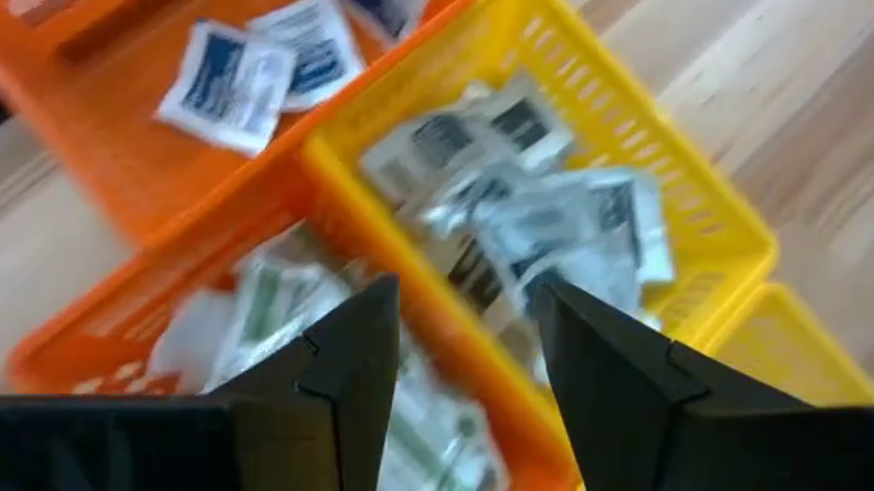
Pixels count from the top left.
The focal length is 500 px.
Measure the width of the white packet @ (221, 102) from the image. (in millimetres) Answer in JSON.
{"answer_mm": 49}

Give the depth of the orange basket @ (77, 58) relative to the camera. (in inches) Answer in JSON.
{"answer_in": 8.2}

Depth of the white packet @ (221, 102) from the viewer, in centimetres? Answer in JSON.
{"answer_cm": 21.9}

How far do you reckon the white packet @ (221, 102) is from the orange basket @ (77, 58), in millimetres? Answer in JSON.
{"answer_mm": 62}

